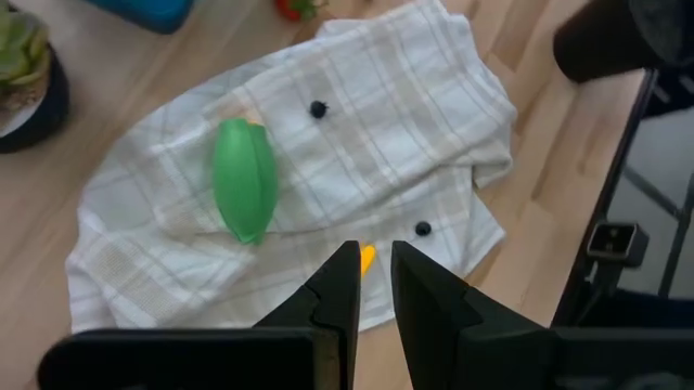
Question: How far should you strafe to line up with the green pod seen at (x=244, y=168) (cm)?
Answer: 8.3 cm to the left.

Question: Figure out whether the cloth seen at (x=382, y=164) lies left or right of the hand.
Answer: Right.

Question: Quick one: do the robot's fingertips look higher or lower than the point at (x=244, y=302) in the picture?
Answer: Higher.

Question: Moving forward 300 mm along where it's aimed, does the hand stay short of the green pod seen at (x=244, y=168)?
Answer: No.

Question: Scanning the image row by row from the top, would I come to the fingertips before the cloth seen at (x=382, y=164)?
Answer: No.

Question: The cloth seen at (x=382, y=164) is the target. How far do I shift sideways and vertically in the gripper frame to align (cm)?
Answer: 2.0 cm to the right, 2.6 cm down.

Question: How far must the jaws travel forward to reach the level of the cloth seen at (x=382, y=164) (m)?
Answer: Approx. 0.221 m.

